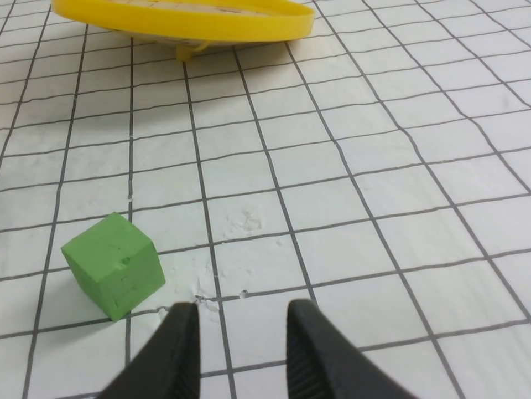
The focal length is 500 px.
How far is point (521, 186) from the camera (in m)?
0.305
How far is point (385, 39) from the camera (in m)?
0.457
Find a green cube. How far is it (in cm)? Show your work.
Pixel: (114, 266)
Edge pixels: (90, 227), (142, 301)
Size in the image = √((142 - 90)² + (301 - 227)²) = 90 px
Physical size ≈ 4.8 cm
Depth = focal length · physical size / size in the image = 500 · 4.8 / 90 = 26.7 cm
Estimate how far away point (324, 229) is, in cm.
29.7
